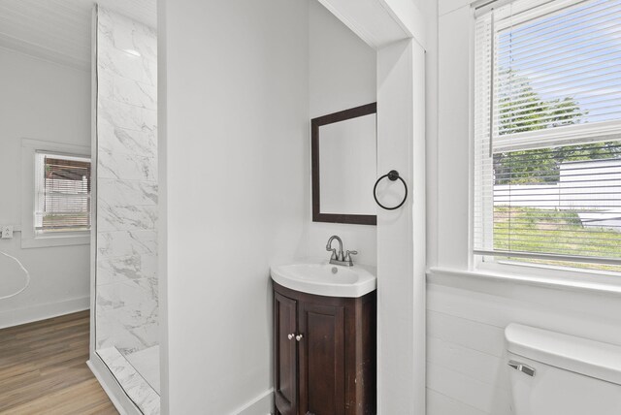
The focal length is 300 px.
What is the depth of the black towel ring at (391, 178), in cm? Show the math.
Opposite edges: (391, 169), (391, 210)
True span ~ 19.2 cm
Span in pixels = 210 - 169 = 41 px
Depth = focal length * true span / span in pixels = 300 * 19.2 / 41 = 140.5 cm
